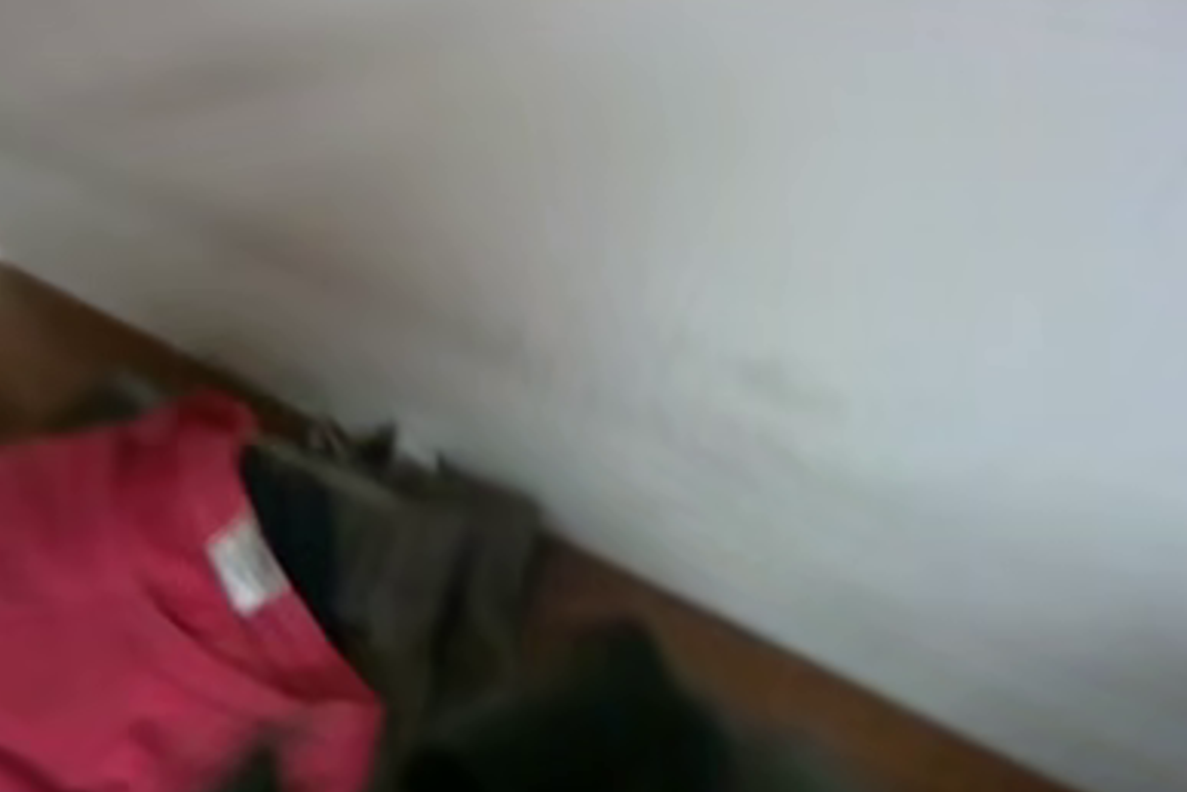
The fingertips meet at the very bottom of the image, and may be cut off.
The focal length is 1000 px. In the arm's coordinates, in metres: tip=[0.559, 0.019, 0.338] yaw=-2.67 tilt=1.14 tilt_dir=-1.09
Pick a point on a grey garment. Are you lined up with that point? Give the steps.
Grey garment: pixel (430, 563)
Spot straight below the gripper: below the picture
Offset right in the picture ≈ -0.043 m
Offset up in the picture ≈ 0.199 m
Picture right, in the arm's axes = (cos(yaw), sin(yaw)) = (cos(-2.67), sin(-2.67)) = (-0.891, -0.454)
Picture up, in the arm's axes = (-sin(yaw), cos(yaw)) = (0.454, -0.891)
Move = offset right × picture right + offset up × picture up = -0.043 × (-0.891, -0.454) + 0.199 × (0.454, -0.891) = (0.129, -0.158) m
Goal = tip + move = (0.559, 0.019) + (0.129, -0.158) = (0.688, -0.139) m
Length of the move = √(0.129² + (-0.158)²) = 0.204 m
Lined up (within 0.02 m)? 0.204 ≥ 0.02, so no
